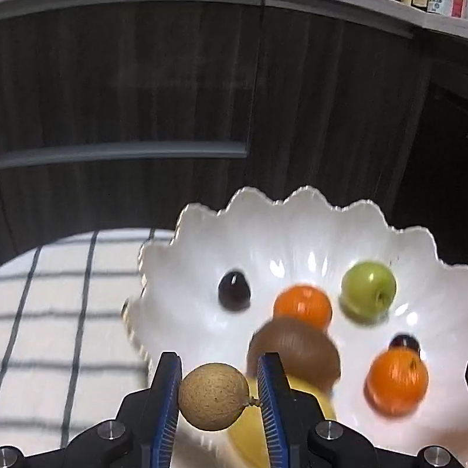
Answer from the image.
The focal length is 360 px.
### Switching sharp focus from the small tan round fruit at [215, 390] to the large yellow lemon at [247, 437], should the focus distance move nearer or farther?
farther

### Would the large yellow lemon at [247, 437] lead if the small tan round fruit at [215, 390] and the large yellow lemon at [247, 437] got reeled in toward the camera together?
no

